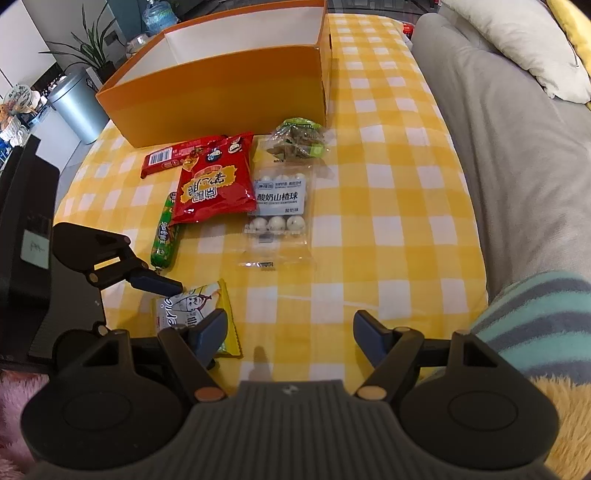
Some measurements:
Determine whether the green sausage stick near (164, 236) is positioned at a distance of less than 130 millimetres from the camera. no
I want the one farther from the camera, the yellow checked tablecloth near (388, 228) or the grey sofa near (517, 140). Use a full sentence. Of the yellow checked tablecloth near (388, 228) and the grey sofa near (517, 140), the camera is farther from the grey sofa.
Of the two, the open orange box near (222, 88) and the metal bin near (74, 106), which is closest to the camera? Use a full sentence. In this photo, of the open orange box near (222, 88) and the metal bin near (74, 106), the one closer to the camera is the open orange box.
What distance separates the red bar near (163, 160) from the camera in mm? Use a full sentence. Seen from the camera, the red bar near (163, 160) lies at a depth of 312 millimetres.
